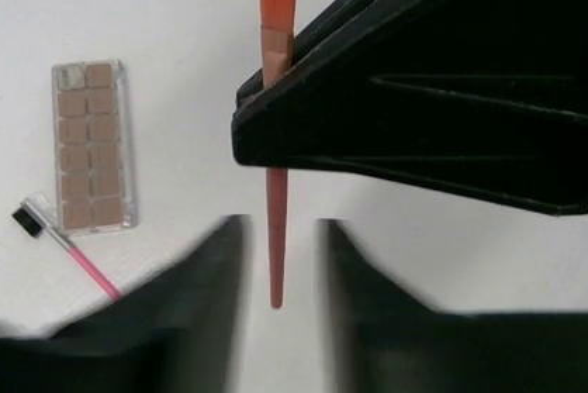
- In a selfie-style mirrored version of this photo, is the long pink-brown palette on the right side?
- yes
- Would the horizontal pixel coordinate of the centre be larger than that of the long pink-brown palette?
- yes
